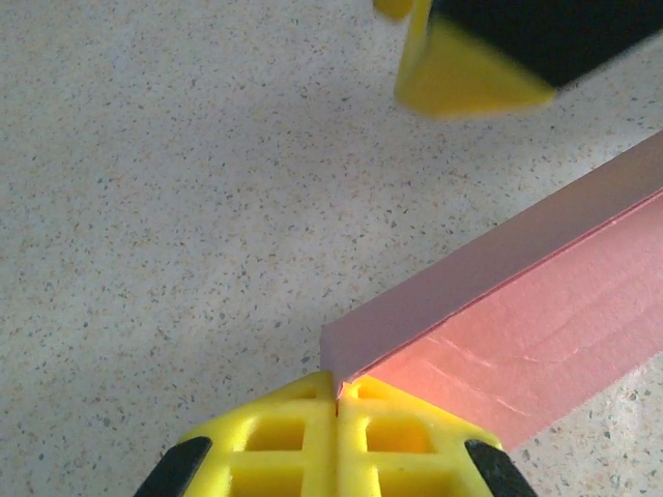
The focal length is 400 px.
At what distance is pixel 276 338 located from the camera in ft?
0.765

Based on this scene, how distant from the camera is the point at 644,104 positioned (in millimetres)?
265

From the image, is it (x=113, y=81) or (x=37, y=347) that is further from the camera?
(x=113, y=81)

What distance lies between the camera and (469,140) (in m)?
0.271

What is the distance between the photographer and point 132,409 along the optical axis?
22.7 centimetres

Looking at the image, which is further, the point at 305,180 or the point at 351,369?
the point at 305,180

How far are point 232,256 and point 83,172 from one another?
5.83 inches

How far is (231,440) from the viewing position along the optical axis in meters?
0.063

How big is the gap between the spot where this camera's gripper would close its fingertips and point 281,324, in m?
0.147

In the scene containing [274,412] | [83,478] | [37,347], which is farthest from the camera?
[37,347]

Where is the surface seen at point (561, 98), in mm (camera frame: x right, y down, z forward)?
(159, -103, 275)

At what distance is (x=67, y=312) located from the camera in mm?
258

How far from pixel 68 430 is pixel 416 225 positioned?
23.5cm

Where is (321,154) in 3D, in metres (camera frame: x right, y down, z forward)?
(-0.007, -0.065, 0.282)

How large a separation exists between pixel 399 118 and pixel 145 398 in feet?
0.797

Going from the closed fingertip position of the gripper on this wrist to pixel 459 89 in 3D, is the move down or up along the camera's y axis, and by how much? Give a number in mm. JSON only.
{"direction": "up", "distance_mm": 73}

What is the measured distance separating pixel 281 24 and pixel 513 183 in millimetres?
237

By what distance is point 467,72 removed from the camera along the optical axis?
0.299 feet

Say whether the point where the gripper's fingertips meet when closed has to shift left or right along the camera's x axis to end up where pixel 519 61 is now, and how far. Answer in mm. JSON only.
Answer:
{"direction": "right", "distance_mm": 39}

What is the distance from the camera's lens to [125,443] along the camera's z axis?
220 millimetres

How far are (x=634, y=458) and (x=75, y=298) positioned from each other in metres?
0.325

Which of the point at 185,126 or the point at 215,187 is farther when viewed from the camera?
the point at 185,126

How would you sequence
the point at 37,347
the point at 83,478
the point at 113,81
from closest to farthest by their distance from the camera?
the point at 83,478, the point at 37,347, the point at 113,81

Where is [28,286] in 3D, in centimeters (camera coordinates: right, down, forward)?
(-20.5, 2.6, 27.0)

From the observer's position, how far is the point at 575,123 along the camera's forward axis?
0.872 feet

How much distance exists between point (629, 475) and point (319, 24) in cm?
36.3

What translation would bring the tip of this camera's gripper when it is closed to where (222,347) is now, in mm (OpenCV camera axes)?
(-65, 24, 142)
